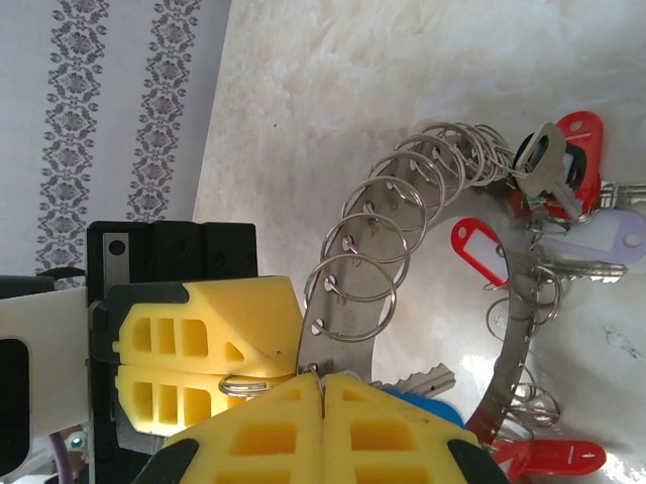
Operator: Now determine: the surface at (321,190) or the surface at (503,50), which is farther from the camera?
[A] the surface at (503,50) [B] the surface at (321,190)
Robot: [B] the surface at (321,190)
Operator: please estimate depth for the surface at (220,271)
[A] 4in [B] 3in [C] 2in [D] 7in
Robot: [D] 7in
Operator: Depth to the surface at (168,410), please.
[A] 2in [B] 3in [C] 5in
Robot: [C] 5in
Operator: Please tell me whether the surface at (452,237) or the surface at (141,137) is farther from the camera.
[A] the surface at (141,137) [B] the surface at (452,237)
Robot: [A] the surface at (141,137)
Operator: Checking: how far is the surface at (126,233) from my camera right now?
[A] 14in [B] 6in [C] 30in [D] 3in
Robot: [B] 6in
